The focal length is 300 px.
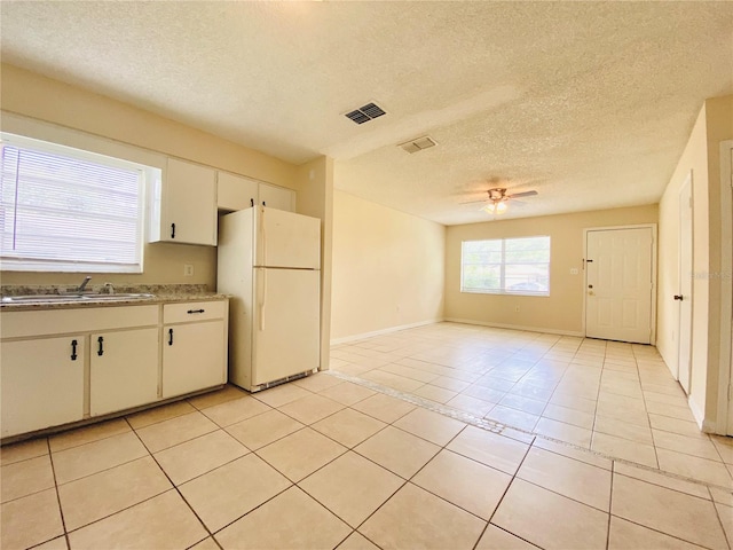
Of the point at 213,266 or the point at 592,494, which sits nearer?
the point at 592,494

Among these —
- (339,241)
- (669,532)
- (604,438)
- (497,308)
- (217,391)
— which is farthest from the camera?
(497,308)

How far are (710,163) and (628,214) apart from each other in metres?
3.92

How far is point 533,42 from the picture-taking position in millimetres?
1809

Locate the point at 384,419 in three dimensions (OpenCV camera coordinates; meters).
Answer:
(0.14, 1.13, 2.33)

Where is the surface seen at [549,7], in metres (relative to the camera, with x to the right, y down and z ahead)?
(0.96, -1.41, 1.57)

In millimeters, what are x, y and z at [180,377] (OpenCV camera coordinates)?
(-1607, 885, 2580)

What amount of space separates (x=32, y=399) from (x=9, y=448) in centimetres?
30

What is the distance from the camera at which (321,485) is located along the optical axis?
1600 mm

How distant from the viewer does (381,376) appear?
132 inches

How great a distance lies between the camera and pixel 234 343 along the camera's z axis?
3064mm

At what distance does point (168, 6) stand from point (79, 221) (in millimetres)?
1904

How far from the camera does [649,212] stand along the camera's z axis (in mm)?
5258

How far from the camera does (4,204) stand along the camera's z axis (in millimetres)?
2199

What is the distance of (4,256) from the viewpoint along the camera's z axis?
7.14 feet

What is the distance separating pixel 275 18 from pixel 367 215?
382cm

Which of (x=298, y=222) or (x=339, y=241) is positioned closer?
(x=298, y=222)

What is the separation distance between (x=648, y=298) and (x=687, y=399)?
324 centimetres

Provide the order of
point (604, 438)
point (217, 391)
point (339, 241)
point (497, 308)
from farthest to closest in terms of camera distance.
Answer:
1. point (497, 308)
2. point (339, 241)
3. point (217, 391)
4. point (604, 438)

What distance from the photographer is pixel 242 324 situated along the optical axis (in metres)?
2.97

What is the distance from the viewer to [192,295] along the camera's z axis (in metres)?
2.99

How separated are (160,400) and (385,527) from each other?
213 cm

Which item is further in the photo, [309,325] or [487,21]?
[309,325]
